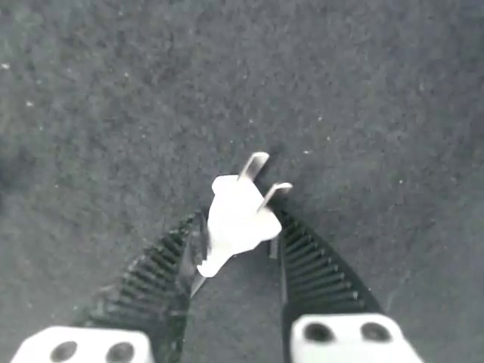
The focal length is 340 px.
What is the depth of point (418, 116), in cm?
10.9
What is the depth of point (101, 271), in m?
0.13
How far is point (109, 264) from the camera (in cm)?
13.0
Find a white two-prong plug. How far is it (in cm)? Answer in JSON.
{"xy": [231, 208], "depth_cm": 11.3}
